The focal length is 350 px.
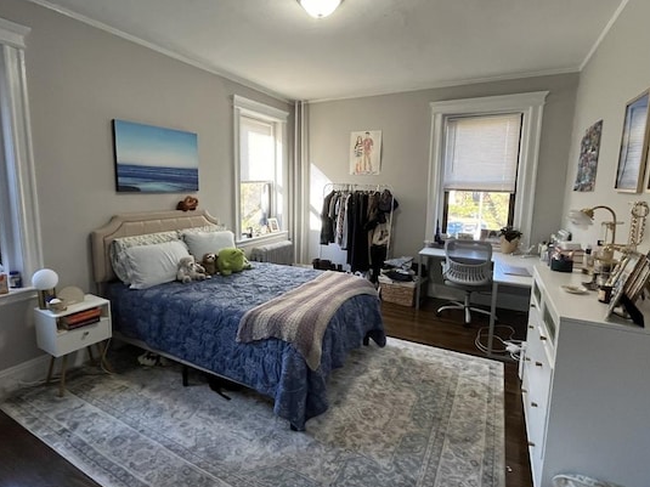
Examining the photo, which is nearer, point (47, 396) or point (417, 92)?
point (47, 396)

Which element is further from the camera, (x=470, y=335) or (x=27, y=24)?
(x=470, y=335)

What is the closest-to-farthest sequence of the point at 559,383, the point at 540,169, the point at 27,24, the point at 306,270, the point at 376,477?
1. the point at 559,383
2. the point at 376,477
3. the point at 27,24
4. the point at 306,270
5. the point at 540,169

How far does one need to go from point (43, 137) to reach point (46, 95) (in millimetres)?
300

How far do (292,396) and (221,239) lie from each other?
6.21 ft

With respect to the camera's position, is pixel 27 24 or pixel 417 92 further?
pixel 417 92

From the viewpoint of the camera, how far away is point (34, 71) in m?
2.23

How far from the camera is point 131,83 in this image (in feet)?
9.41

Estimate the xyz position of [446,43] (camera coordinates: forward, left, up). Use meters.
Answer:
(2.97, -1.02, 1.70)

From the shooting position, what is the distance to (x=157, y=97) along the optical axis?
3091 millimetres

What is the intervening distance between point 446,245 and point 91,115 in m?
3.43

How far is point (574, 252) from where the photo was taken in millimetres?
2311

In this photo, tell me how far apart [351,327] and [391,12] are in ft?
7.39

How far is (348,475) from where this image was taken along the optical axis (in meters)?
1.79

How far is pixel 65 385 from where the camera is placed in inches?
93.7

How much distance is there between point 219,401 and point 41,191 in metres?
1.91

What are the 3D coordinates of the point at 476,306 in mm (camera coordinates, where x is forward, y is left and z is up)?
(4313, -1794, -744)

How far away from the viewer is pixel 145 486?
1653 mm

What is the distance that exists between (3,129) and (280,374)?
2372mm

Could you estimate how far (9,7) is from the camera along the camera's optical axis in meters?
2.07

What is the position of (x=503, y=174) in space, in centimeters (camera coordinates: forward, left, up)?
(417, -206, 81)

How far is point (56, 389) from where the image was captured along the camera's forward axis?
7.71 ft

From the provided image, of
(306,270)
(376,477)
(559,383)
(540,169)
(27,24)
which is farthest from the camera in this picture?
(540,169)
